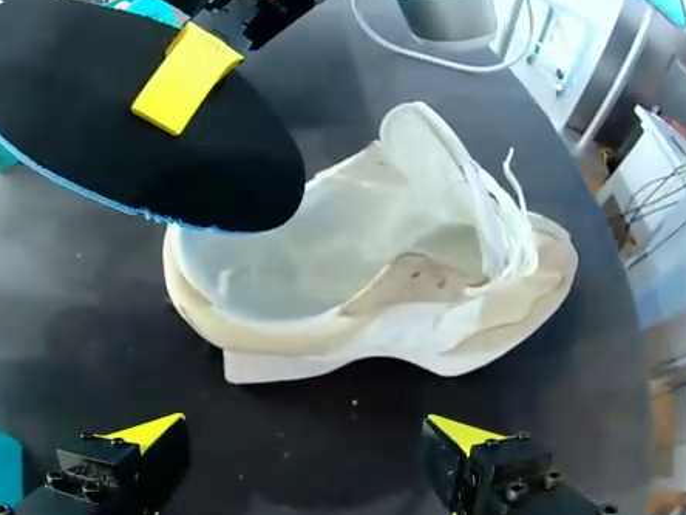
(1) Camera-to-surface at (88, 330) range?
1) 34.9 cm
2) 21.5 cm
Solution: 2
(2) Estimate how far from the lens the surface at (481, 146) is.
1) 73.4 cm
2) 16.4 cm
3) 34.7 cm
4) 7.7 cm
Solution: 3
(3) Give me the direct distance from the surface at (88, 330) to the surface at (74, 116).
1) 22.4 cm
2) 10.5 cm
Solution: 1
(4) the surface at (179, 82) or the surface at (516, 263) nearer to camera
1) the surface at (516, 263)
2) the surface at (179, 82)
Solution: 2
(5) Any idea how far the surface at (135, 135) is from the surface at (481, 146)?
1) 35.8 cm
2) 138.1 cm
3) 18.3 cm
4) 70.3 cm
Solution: 1
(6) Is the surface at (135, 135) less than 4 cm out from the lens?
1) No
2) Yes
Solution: 1
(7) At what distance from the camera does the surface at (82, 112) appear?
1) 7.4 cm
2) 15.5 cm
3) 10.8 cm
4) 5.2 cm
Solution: 1
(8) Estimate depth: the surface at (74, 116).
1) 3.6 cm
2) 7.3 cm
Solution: 2
